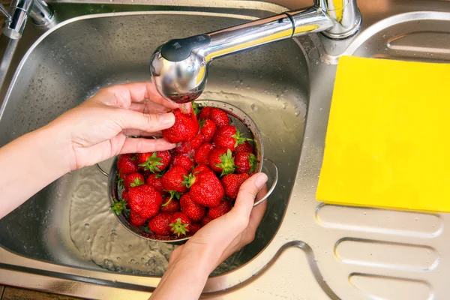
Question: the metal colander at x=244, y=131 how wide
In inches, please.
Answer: I'd estimate 7.6in.

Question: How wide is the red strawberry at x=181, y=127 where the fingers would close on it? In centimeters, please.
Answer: Around 4.0cm across.

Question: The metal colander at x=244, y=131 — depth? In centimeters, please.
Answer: Roughly 72.4cm.

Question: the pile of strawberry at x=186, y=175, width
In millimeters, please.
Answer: 157mm or so.

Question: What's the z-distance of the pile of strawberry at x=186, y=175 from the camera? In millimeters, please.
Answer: Roughly 691mm.

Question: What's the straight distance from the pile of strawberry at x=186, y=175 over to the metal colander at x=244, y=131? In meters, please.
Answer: Somewhere around 0.088m.

